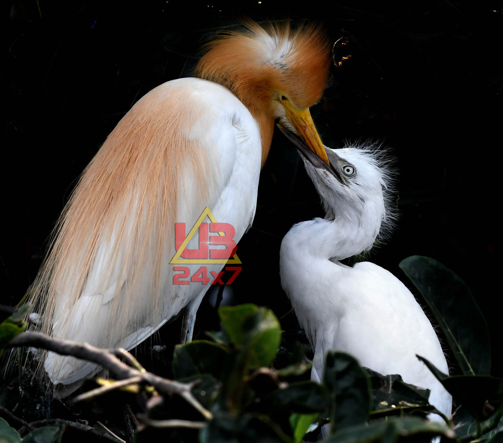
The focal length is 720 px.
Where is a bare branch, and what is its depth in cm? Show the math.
Location: (108, 364)
Edges: (22, 332), (211, 414)
Span in the image = sqrt((211 - 22)^2 + (414 - 332)^2) = 206 px
True span ≈ 15.2 cm
Depth = focal length * true span / span in the image = 720 * 15.2 / 206 = 53.1 cm
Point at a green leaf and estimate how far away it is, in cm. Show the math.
Location: (392, 431)
Edges: (323, 440), (451, 429)
Span in the image = sqrt((451 - 323)^2 + (440 - 429)^2) = 128 px
True span ≈ 8.9 cm
Depth = focal length * true span / span in the image = 720 * 8.9 / 128 = 50.1 cm
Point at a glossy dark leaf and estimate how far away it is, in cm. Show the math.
Location: (452, 312)
Edges: (416, 255), (489, 372)
Span in the image = sqrt((489 - 416)^2 + (372 - 255)^2) = 138 px
True span ≈ 13.1 cm
Depth = focal length * true span / span in the image = 720 * 13.1 / 138 = 68.3 cm
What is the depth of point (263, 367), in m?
0.531
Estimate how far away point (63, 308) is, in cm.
100.2
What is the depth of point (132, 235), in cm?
101.7
